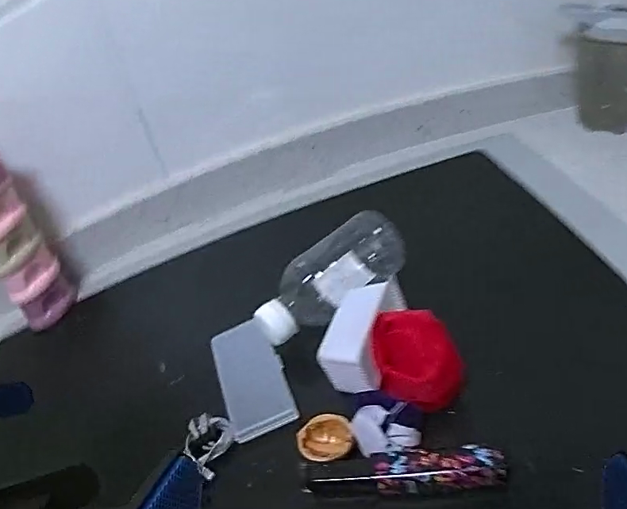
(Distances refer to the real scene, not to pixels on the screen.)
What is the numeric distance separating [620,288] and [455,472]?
21.4cm

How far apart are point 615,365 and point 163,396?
35.0 centimetres

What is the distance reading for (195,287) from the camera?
0.478 metres

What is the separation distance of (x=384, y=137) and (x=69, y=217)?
0.387m

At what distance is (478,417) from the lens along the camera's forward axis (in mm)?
289

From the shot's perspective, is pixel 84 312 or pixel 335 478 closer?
pixel 335 478

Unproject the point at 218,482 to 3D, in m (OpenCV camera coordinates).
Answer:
(-0.070, 0.152, 0.303)

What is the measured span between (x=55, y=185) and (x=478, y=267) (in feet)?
1.522

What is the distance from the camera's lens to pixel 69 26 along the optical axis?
1.368ft

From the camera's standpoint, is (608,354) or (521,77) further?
(521,77)

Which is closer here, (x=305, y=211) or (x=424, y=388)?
(x=424, y=388)

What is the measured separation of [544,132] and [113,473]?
59.3cm

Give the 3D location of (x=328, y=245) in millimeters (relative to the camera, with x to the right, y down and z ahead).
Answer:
(12, -7, 377)

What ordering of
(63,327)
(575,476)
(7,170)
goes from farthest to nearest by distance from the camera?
(63,327) → (7,170) → (575,476)

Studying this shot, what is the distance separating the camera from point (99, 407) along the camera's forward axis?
38.9 cm

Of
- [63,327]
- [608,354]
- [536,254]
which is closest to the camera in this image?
[608,354]

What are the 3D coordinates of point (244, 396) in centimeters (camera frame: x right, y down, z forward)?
(-5.3, 10.3, 34.7)

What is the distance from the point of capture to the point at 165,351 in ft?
1.376

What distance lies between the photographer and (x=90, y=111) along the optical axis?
475 mm

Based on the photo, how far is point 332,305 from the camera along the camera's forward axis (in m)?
0.362

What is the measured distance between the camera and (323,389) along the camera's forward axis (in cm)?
34.1

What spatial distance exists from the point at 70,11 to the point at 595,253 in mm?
555

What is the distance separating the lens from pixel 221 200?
1.849ft
